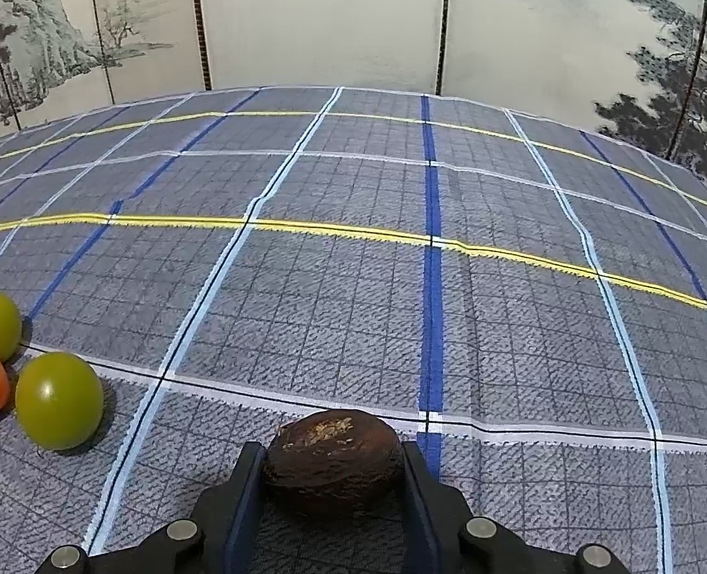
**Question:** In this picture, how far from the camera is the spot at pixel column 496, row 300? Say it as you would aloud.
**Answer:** Eighteen centimetres.

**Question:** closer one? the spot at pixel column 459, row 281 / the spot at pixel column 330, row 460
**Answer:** The spot at pixel column 330, row 460.

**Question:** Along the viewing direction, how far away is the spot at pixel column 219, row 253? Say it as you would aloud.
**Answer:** Twenty-one centimetres.

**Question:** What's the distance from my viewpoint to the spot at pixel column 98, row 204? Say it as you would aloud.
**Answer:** Twenty-six centimetres.

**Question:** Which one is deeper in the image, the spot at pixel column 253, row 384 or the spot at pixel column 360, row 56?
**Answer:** The spot at pixel column 360, row 56.

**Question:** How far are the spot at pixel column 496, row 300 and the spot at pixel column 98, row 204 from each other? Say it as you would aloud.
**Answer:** Twenty-eight centimetres.

